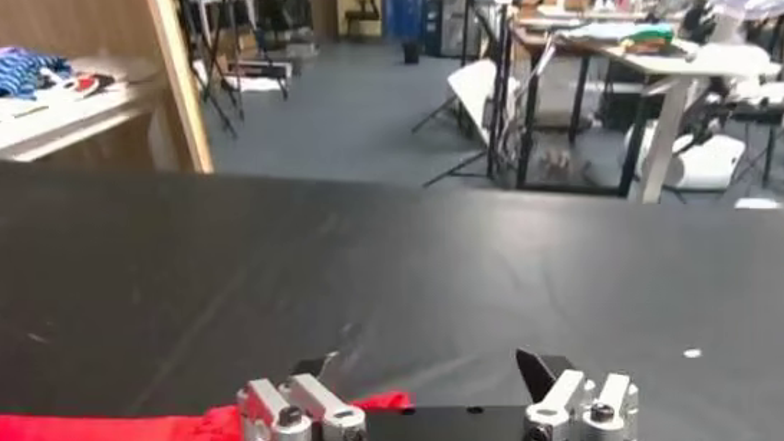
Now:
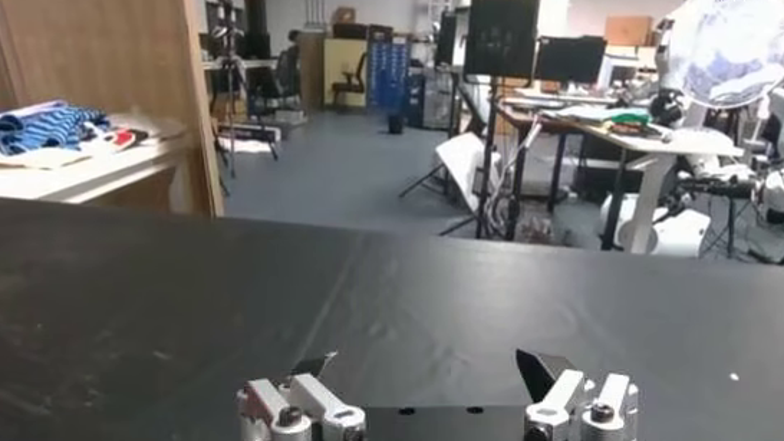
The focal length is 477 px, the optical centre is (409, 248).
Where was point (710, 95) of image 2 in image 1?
[747, 5]
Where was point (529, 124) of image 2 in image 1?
[542, 47]
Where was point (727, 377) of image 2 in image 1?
[682, 355]
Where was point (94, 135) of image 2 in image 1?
[52, 83]
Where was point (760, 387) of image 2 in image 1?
[720, 367]
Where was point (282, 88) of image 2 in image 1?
[291, 19]
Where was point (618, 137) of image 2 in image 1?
[634, 58]
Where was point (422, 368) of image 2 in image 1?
[322, 349]
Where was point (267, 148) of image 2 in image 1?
[277, 86]
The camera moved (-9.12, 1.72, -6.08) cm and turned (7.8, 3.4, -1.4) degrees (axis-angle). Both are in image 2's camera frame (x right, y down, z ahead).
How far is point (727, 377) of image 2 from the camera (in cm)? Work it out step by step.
In image 1: (682, 355)
Lens distortion: small
Corrected for the turn = (682, 355) rotated by (-7.8, -3.4, 1.4) degrees = (652, 428)
Parallax in x = 652 - 727 = -75 px
Pixels from centre = 652 - 409 = 243 px
Depth = (focal length * move right - pixels from centre * move ahead) / parallax = (477 * (-9.12) - 243 * (-6.08)) / (-75) = (-4350.24 - (-1477.44)) / (-75) = -2872.8 / (-75) = 38.3 cm
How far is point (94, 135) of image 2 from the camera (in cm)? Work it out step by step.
In image 1: (52, 83)
Lens distortion: small
Corrected for the turn = (52, 83) rotated by (-7.8, -3.4, 1.4) degrees = (24, 138)
Parallax in x = 24 - 94 = -70 px
Pixels from centre = 24 - 409 = -385 px
Depth = (focal length * move right - pixels from centre * move ahead) / parallax = (477 * (-9.12) - (-385) * (-6.08)) / (-70) = (-4350.24 - 2340.8) / (-70) = -6691.04 / (-70) = 95.6 cm
